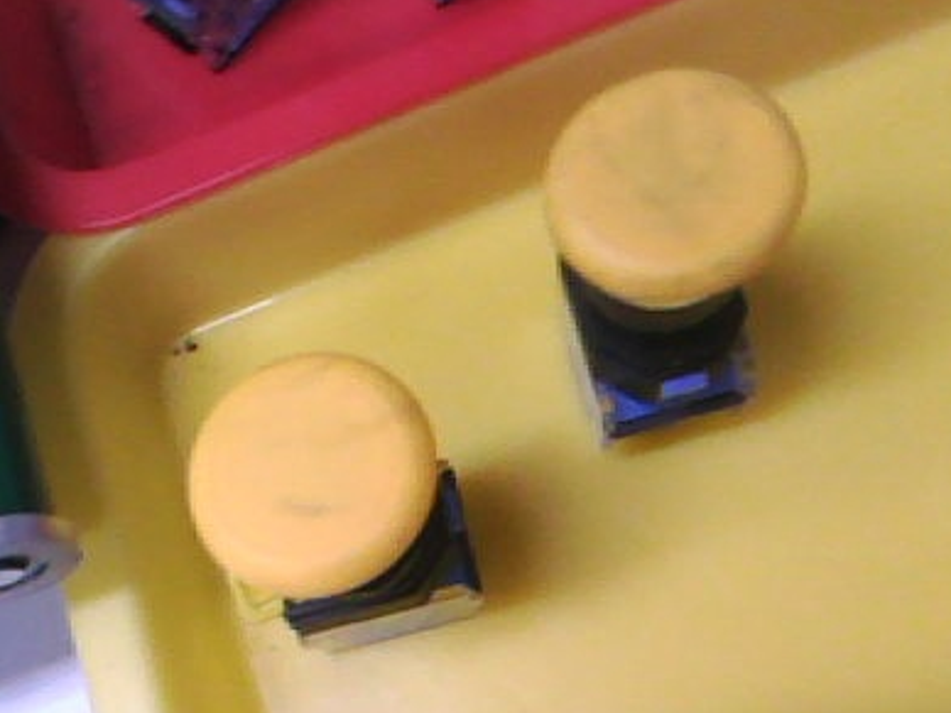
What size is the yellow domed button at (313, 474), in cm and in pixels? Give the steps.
Real span ≈ 3.8 cm
Edges: (223, 565), (403, 385)
Apparent span = √((403 - 223)² + (565 - 385)²) = 255 px
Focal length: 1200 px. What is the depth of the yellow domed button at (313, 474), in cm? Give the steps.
Distance from the camera = focal length × real span / apparent span = 1200 × 3.8 / 255 = 17.9 cm
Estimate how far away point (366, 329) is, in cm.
26.6
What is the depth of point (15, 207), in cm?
25.3
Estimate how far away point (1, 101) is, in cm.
26.1
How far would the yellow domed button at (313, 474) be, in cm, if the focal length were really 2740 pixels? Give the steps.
Distance from the camera = focal length × real span / apparent span = 2740 × 3.8 / 255 = 40.8 cm
